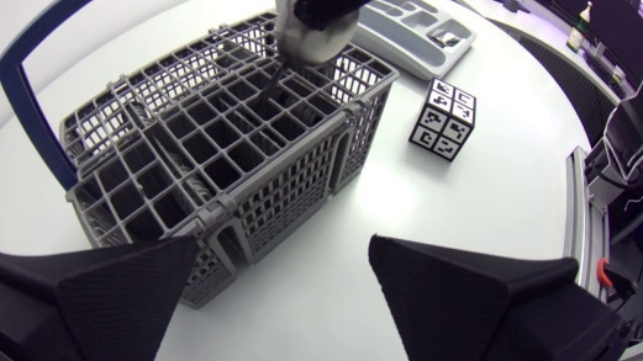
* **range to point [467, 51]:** 48.4 cm
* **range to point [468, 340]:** 5.3 cm
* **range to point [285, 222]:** 21.0 cm
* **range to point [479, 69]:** 44.6 cm
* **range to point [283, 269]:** 22.3 cm
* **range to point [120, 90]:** 15.8 cm
